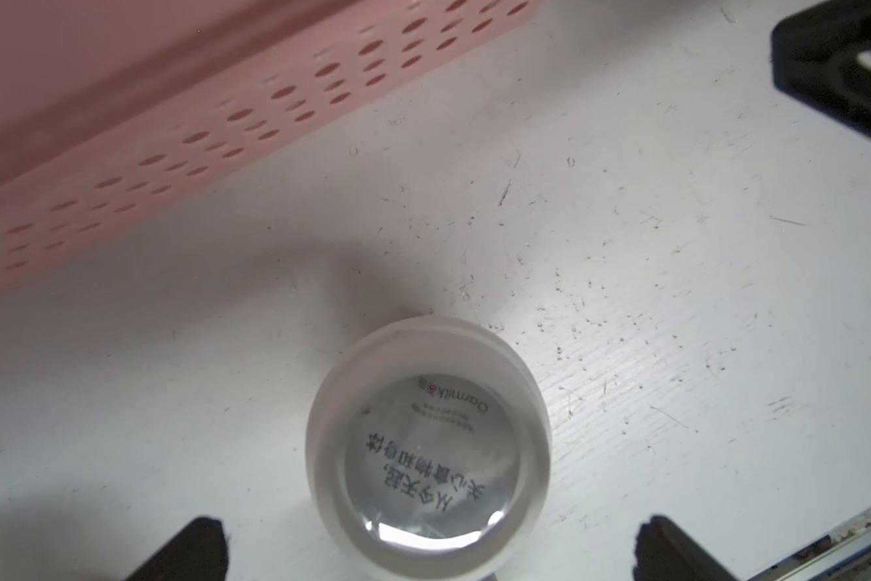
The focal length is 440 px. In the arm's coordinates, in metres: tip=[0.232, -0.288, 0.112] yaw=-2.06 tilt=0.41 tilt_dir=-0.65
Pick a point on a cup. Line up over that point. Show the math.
Cup: pixel (426, 444)
Going straight down, the gripper lands at: (427, 477)
Gap right in the image ≈ 0.000 m
Gap up in the image ≈ 0.009 m
Image right, in the arm's axes = (cos(yaw), sin(yaw)) = (cos(-2.06), sin(-2.06)) = (-0.470, -0.883)
Image up, in the arm's axes = (-sin(yaw), cos(yaw)) = (0.883, -0.470)
Move = gap right × image right + gap up × image up = 0.000 × (-0.470, -0.883) + 0.009 × (0.883, -0.470) = (0.008, -0.004) m
Target = tip + move = (0.232, -0.288) + (0.008, -0.004) = (0.240, -0.292) m
Distance to move = √(0.008² + (-0.004)²) = 0.009 m
Lined up to begin with (within 0.02 m)? 0.009 < 0.02, so yes
